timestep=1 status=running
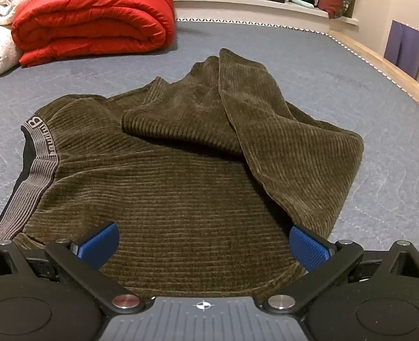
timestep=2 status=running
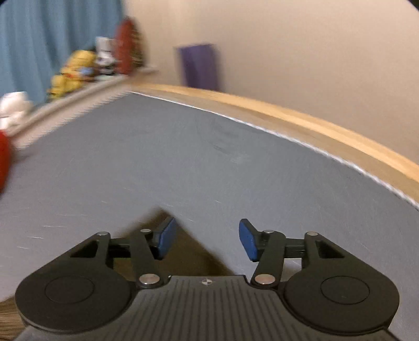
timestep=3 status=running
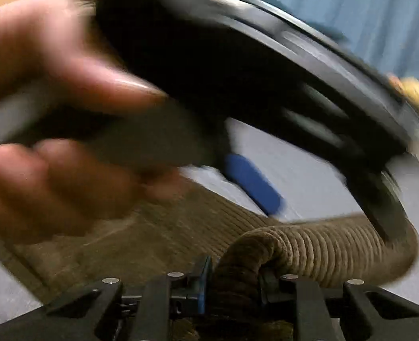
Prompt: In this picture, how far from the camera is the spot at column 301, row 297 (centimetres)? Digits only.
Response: 7.9

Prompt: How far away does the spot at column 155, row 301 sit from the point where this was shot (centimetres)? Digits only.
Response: 7.8

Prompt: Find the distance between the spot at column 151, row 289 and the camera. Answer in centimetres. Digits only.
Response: 8.6

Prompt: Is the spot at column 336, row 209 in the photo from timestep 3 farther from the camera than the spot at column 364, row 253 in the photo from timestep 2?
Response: yep

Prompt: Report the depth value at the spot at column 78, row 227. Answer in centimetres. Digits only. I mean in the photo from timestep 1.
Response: 26.8

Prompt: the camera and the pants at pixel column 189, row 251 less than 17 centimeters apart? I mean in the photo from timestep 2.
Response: nope

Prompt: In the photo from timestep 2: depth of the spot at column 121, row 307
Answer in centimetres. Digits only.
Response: 4.2

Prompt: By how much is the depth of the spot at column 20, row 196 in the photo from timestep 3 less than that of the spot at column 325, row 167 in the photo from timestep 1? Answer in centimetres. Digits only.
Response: 25.5

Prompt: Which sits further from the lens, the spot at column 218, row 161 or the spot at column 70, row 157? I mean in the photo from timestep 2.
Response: spot at column 70, row 157

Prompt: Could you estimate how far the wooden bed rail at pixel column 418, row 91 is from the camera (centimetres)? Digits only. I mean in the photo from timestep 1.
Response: 64.0

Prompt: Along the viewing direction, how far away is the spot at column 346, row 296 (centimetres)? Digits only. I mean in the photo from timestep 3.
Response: 8.0

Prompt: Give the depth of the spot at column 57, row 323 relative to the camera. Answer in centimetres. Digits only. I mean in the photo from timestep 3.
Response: 6.1

